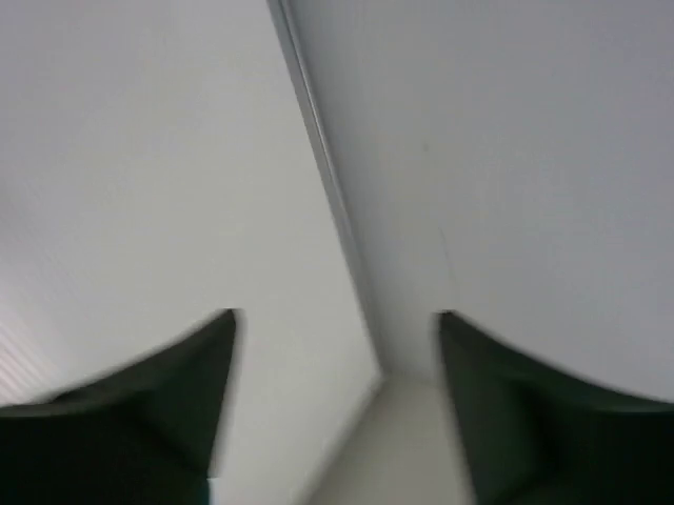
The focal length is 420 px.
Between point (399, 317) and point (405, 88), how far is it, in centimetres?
42 cm.
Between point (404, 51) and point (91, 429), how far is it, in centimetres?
55 cm.
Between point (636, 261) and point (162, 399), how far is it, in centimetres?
59 cm.
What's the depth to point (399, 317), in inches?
32 in.
